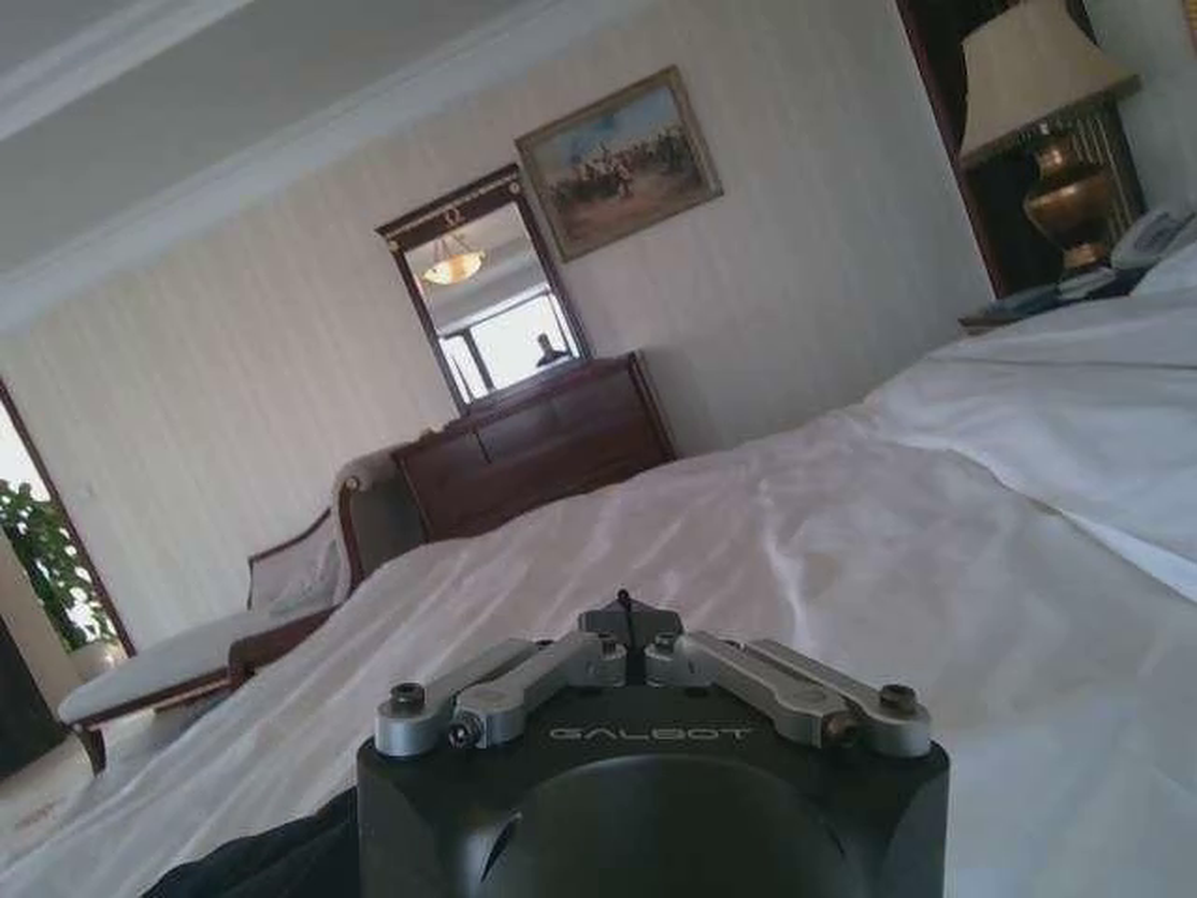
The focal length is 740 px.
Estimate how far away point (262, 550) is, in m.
3.864
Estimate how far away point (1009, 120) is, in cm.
190.7
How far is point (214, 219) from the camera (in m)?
3.613
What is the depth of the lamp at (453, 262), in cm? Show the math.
Real size ≈ 23.0 cm
Edges: (442, 286), (464, 242)
Size in the image = √((464 − 442)² + (286 − 242)²) = 49 px
Depth = focal length × real size / size in the image = 740 × 23.0 / 49 = 347.3 cm
